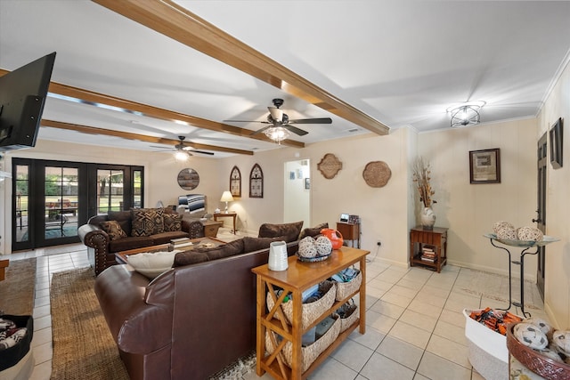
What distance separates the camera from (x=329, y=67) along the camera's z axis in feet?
6.46

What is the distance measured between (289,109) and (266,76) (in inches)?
46.2

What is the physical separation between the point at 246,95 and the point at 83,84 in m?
1.59

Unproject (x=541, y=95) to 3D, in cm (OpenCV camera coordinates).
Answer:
(277, -102, 252)

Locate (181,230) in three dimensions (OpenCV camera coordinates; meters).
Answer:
(-2.07, 0.82, 4.66)

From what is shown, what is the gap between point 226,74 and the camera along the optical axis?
212cm

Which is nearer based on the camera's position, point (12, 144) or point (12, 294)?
point (12, 144)

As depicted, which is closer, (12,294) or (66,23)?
(66,23)

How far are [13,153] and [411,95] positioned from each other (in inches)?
269

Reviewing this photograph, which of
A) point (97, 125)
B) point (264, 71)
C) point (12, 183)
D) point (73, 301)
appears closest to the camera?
point (264, 71)

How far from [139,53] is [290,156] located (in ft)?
13.1

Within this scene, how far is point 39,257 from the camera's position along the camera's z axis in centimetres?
426

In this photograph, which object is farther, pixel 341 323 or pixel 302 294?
pixel 341 323

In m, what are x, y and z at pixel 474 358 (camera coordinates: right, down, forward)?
(1.35, 1.20, 1.67)

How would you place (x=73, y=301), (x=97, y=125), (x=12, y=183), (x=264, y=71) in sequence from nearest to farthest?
1. (x=264, y=71)
2. (x=73, y=301)
3. (x=97, y=125)
4. (x=12, y=183)

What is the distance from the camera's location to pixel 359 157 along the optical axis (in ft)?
14.2

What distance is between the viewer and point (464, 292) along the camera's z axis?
2898 mm

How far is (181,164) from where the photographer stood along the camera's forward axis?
687 cm

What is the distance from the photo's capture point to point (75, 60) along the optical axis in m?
1.91

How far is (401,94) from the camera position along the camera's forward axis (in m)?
2.56

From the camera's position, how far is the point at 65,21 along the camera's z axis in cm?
146

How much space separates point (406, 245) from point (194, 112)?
3.79 m

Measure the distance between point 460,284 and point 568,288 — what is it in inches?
56.7
